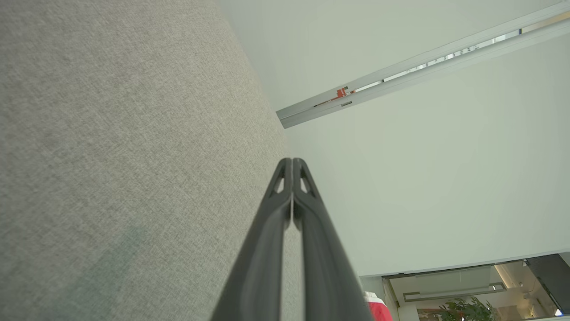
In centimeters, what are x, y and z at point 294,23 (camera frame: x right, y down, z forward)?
(2.5, -36.5, 61.4)

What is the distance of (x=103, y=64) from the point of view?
0.147 m

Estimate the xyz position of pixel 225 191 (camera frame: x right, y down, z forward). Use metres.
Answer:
(-0.061, 0.040, 0.219)

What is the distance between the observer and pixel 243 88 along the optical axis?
1.059 ft

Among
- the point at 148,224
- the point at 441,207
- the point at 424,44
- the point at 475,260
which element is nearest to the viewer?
the point at 148,224

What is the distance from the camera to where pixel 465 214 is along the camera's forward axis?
0.849 m

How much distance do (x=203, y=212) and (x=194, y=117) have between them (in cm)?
9.1

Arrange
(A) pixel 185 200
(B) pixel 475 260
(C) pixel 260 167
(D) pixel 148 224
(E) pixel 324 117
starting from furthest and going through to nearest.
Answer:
1. (B) pixel 475 260
2. (E) pixel 324 117
3. (C) pixel 260 167
4. (A) pixel 185 200
5. (D) pixel 148 224

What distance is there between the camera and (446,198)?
82.4 cm

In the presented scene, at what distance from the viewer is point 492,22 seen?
532 mm

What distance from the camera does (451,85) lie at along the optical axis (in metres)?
0.632

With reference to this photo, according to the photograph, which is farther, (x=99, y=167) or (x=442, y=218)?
(x=442, y=218)

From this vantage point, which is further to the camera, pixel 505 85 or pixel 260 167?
pixel 505 85

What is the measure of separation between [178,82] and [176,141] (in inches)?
2.48

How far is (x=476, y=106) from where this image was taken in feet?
2.126

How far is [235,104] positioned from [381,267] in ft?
3.887

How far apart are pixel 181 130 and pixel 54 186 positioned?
0.315 ft

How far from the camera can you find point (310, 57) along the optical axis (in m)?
0.652

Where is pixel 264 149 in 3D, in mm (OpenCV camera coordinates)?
(-31, -4, 320)

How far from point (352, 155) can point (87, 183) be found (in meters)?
0.768

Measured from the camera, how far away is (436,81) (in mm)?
633

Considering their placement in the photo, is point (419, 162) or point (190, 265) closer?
point (190, 265)

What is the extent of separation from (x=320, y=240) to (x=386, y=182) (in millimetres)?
860
